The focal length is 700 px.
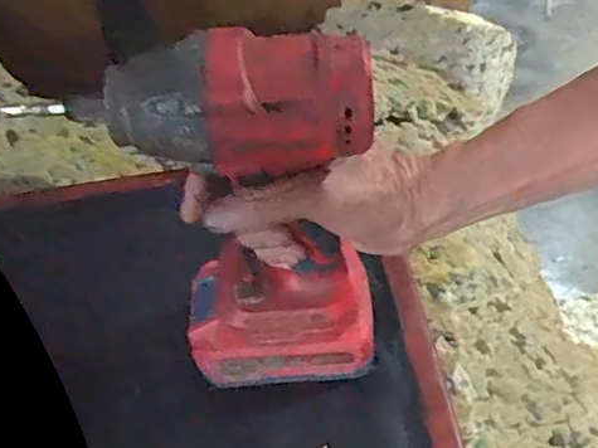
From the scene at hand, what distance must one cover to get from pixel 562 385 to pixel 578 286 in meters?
0.934

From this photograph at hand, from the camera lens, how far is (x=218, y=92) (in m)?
0.308

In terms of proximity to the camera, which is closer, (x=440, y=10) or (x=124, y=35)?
(x=440, y=10)

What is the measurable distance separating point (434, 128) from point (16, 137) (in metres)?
0.453

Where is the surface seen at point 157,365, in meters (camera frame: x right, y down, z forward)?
(-0.121, 0.122, 0.610)

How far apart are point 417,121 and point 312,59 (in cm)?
51.4

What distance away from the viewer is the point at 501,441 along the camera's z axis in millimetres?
549

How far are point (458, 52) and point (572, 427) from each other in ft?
1.661

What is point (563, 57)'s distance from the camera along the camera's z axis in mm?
1914

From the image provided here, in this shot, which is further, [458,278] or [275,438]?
[458,278]

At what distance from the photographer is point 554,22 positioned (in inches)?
80.94

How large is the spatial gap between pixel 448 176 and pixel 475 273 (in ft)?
1.009

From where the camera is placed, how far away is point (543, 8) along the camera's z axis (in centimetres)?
212.6

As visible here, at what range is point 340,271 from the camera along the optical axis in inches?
17.07

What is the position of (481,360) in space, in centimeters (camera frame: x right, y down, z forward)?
(15.5, 11.6, 59.2)

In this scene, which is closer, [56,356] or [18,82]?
[56,356]

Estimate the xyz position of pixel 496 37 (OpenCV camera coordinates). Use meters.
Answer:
(0.262, -0.248, 0.924)

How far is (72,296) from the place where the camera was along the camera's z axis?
0.594m

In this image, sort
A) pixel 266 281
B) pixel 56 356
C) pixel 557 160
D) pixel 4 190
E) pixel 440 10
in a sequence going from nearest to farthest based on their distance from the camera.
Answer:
pixel 557 160 < pixel 266 281 < pixel 56 356 < pixel 4 190 < pixel 440 10

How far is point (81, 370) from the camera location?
23.36 inches

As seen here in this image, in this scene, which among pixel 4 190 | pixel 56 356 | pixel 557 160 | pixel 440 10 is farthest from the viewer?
pixel 440 10

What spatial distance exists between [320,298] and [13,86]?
1.520 ft

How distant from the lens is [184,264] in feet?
1.995
